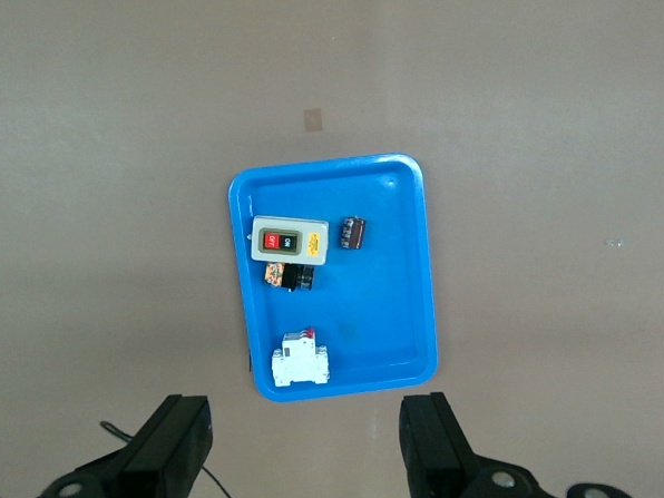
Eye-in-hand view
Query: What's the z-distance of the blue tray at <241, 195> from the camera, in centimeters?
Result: About 58.0 centimetres
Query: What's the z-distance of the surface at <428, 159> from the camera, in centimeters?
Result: About 60.8 centimetres
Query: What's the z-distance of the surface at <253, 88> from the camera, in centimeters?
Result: About 58.8 centimetres
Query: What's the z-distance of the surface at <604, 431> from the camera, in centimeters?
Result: About 67.2 centimetres
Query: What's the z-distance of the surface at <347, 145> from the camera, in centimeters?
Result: About 60.2 centimetres
